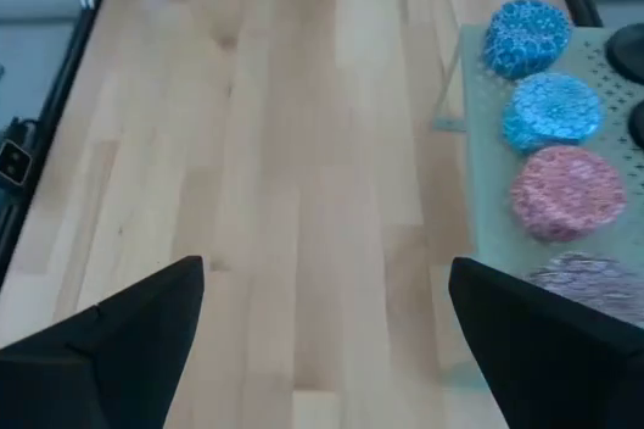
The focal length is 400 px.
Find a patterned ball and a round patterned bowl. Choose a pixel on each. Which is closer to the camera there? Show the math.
Patterned ball: pixel (552, 117), depth ≈ 28.2 cm
Round patterned bowl: pixel (530, 28), depth ≈ 31.6 cm
Compare the depths: 28.2 < 31.6
Closer to the camera: patterned ball
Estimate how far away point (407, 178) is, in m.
0.46
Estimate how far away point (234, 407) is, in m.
0.37
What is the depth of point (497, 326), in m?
0.09
